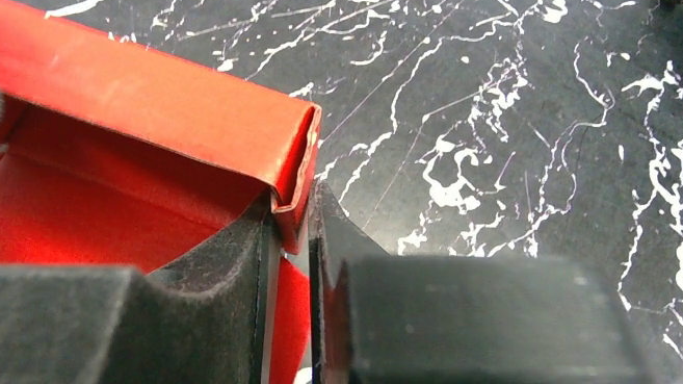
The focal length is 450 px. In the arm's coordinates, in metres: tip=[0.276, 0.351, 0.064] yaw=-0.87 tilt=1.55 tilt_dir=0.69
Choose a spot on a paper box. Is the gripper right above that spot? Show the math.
Paper box: pixel (146, 107)
Spot straight below the gripper: (281, 255)
Gap right in the picture ≈ -0.039 m
Gap up in the picture ≈ -0.009 m (measured parallel to the ground, though from here the point appears above the landing spot)
Picture right, in the arm's axes = (cos(yaw), sin(yaw)) = (cos(-0.87), sin(-0.87)) = (0.645, -0.764)
Picture up, in the arm's axes = (-sin(yaw), cos(yaw)) = (0.764, 0.645)
Move = gap right × picture right + gap up × picture up = -0.039 × (0.645, -0.764) + (-0.009) × (0.764, 0.645) = (-0.032, 0.024) m
New position = tip + move = (0.276, 0.351) + (-0.032, 0.024) = (0.244, 0.375) m
Distance to move = √((-0.032)² + 0.024²) = 0.040 m
Lined up (within 0.02 m)? 0.040 ≥ 0.02, so no
